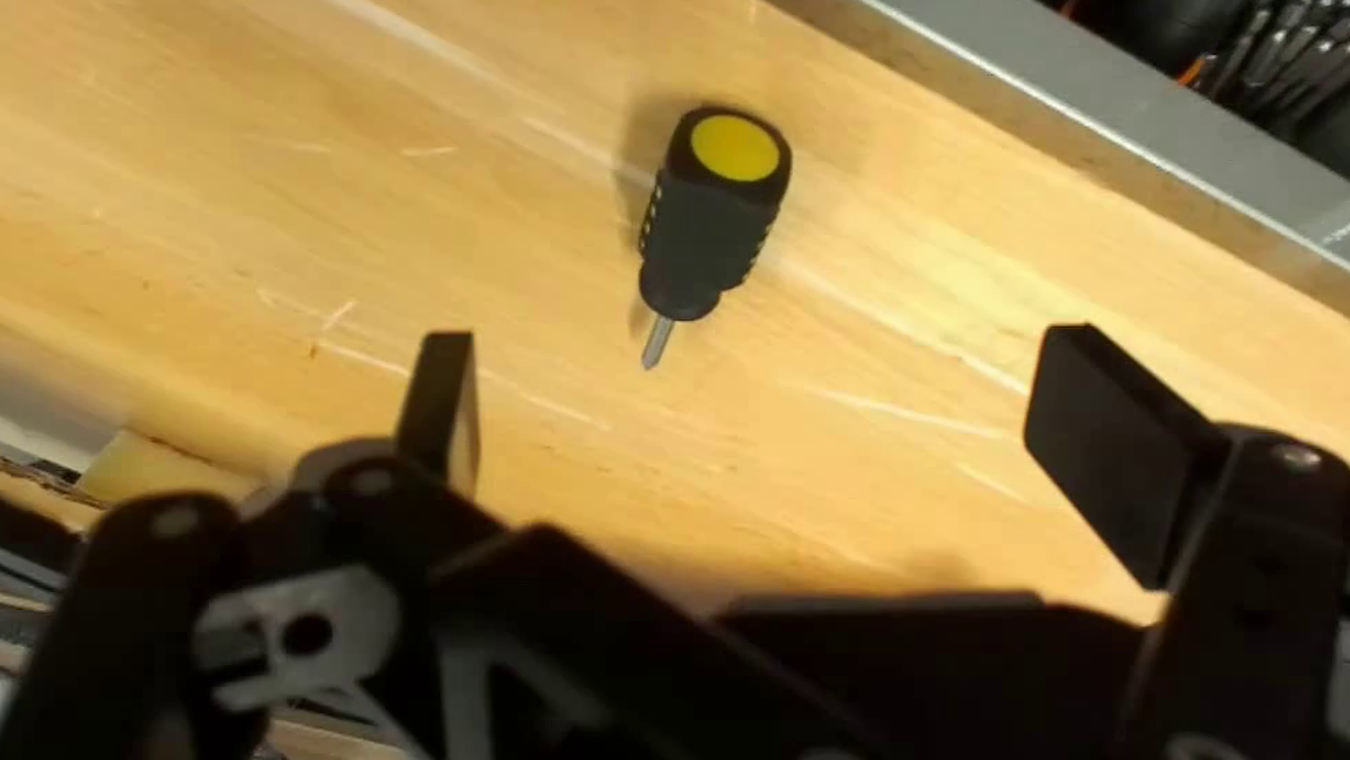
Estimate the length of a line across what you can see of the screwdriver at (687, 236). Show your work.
Real span ≈ 2.9 cm
Opposite edges: (642, 219), (755, 261)
Apparent span = √((755 - 642)² + (261 - 219)²) = 121 px
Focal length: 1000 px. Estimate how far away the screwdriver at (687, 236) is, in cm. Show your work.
Depth = focal length · real span / apparent span = 1000 · 2.9 / 121 = 24.0 cm
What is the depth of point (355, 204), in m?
0.313
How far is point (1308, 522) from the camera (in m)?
0.101
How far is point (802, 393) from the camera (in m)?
0.335
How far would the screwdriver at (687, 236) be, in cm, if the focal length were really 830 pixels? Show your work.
Depth = focal length · real span / apparent span = 830 · 2.9 / 121 = 19.9 cm
